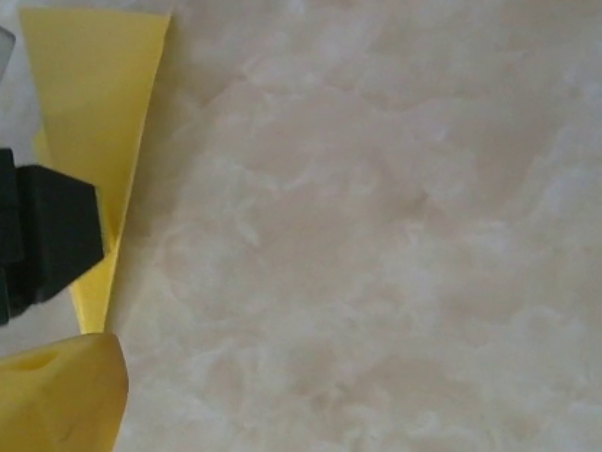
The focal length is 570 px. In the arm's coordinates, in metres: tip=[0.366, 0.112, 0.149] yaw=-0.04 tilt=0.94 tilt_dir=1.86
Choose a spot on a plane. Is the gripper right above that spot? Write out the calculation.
Plane: pixel (96, 99)
Spot straight below the gripper: (520, 383)
Offset right in the image ≈ -0.221 m
Offset up in the image ≈ 0.156 m
Image right, in the arm's axes = (cos(yaw), sin(yaw)) = (cos(-0.04), sin(-0.04)) = (0.999, -0.040)
Image up, in the arm's axes = (-sin(yaw), cos(yaw)) = (0.040, 0.999)
Move = offset right · image right + offset up · image up = -0.221 · (0.999, -0.040) + 0.156 · (0.040, 0.999) = (-0.215, 0.165) m
Target = tip + move = (0.366, 0.112) + (-0.215, 0.165) = (0.151, 0.277) m
Distance to move = √((-0.215)² + 0.165²) = 0.271 m
Lined up (within 0.02 m)? 0.271 ≥ 0.02, so no
